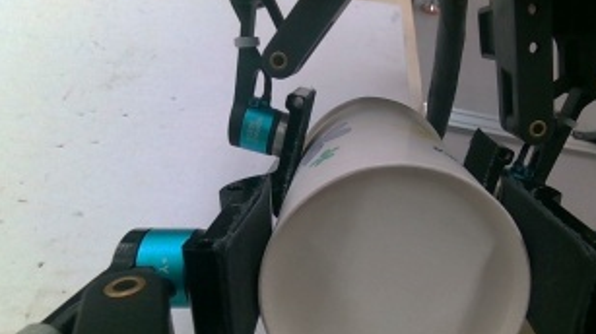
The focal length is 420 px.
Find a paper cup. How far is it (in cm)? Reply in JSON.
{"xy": [395, 288], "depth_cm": 8.4}
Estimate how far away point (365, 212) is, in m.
0.080
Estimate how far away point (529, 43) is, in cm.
12.0
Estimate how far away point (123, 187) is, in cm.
24.4
